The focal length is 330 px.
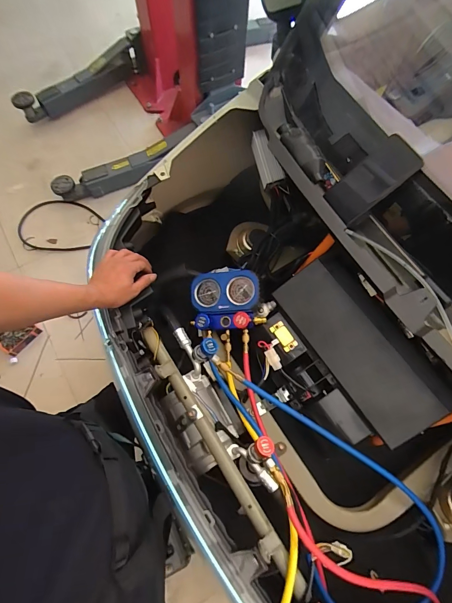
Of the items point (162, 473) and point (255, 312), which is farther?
point (255, 312)

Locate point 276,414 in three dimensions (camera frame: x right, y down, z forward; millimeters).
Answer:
(108, 238, 697)

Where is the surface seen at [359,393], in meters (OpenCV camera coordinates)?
(0.254, 0.174, 0.626)

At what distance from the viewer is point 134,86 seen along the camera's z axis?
1.877 meters

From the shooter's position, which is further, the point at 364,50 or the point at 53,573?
the point at 364,50

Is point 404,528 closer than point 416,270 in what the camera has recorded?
No

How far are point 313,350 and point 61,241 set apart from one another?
4.635 feet

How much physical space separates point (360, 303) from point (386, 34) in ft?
2.232

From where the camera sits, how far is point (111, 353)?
642 mm

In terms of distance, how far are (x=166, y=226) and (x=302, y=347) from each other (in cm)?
54.4

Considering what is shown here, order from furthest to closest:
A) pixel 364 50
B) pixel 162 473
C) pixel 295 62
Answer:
1. pixel 364 50
2. pixel 295 62
3. pixel 162 473

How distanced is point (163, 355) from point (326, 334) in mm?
320

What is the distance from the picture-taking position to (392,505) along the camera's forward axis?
63.5 centimetres

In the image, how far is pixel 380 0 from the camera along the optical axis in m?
0.762

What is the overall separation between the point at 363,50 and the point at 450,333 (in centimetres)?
71.5

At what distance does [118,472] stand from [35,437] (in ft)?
0.376

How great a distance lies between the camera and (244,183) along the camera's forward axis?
1.040m

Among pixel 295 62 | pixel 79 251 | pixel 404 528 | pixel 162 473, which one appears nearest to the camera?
pixel 162 473

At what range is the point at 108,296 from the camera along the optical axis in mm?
611

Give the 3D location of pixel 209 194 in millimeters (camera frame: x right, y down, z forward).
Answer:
(-55, -346, 1067)

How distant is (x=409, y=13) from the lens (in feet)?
2.559

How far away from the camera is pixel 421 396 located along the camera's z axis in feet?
1.921

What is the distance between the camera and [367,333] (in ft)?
2.075
